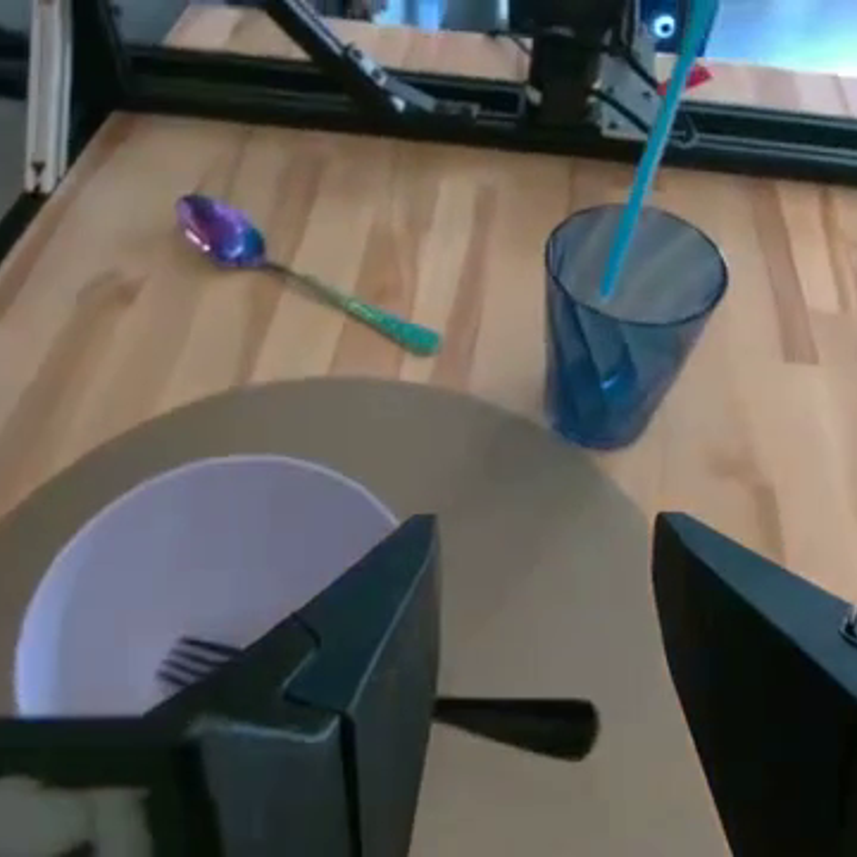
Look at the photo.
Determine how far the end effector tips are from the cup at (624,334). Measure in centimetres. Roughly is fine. roughly 26cm
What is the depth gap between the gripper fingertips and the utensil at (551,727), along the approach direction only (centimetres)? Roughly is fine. roughly 9cm
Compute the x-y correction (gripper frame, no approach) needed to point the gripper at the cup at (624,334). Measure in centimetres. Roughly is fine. 5cm right, then 3cm down
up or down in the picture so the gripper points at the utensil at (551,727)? down
